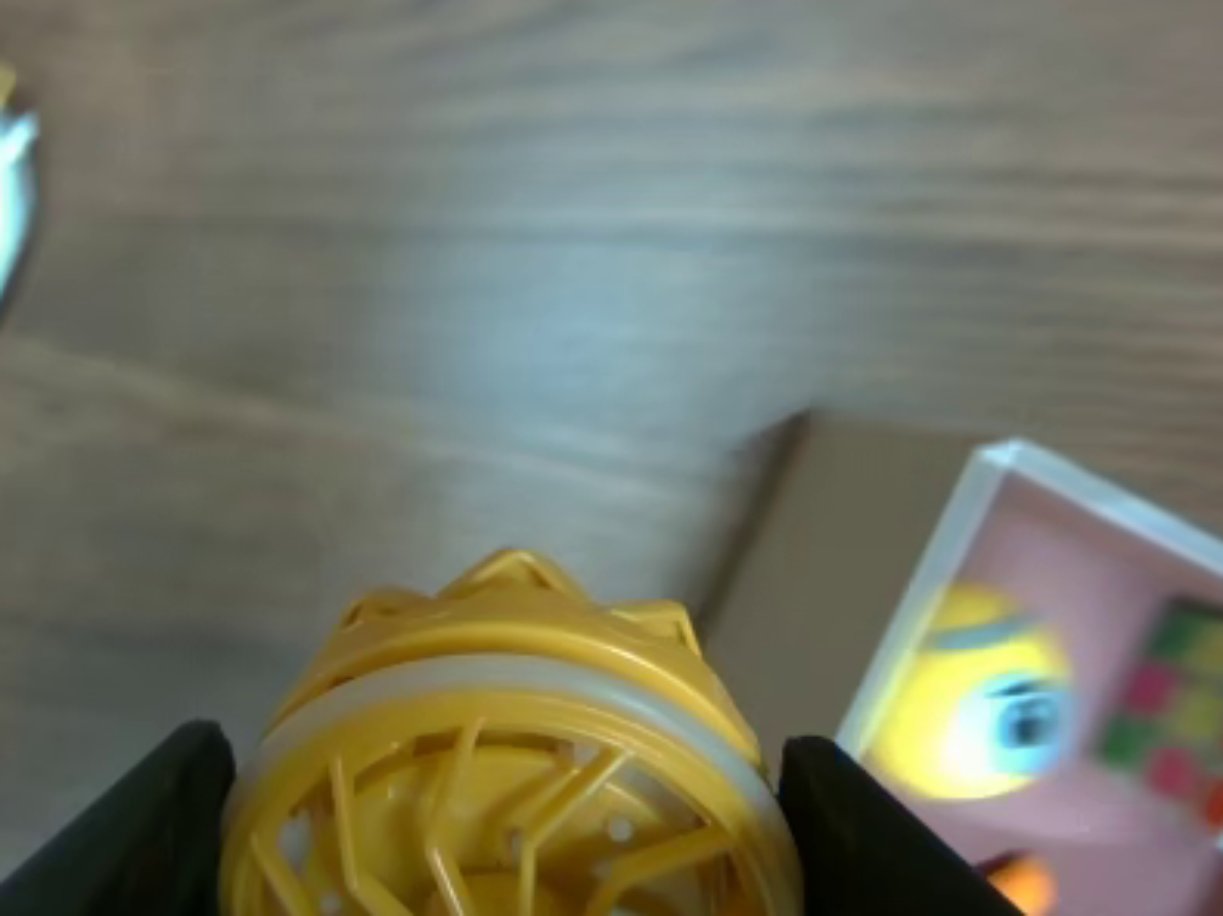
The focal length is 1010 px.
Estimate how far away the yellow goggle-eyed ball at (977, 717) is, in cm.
25.6
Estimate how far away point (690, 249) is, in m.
0.286
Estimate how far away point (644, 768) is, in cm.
8.0
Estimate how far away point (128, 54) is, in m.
0.264
